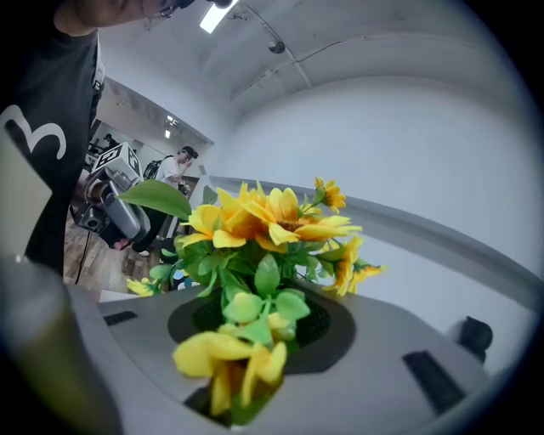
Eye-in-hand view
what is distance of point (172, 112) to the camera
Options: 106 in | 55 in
55 in
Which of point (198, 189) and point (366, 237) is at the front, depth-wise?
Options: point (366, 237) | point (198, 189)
point (366, 237)
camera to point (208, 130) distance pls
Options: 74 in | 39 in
74 in
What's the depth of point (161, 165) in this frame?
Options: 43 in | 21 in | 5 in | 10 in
43 in
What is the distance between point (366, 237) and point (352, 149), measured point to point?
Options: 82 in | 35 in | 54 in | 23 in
23 in
